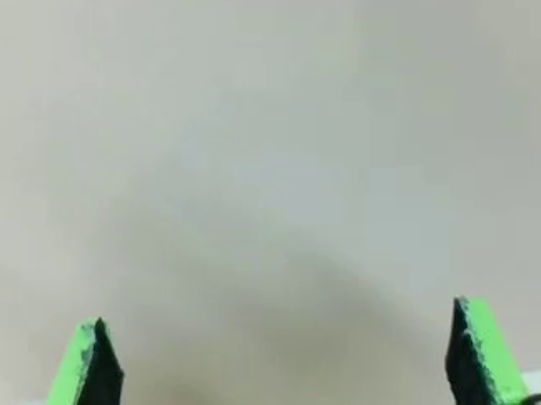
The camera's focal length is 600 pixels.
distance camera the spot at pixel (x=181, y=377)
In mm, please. 235 mm
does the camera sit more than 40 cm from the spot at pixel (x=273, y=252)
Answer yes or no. No
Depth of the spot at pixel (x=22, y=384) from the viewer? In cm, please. 22.7 cm
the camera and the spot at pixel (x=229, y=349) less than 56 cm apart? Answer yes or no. Yes
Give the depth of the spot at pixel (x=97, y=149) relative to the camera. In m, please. 0.238 m
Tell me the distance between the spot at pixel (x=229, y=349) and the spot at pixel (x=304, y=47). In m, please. 0.129 m
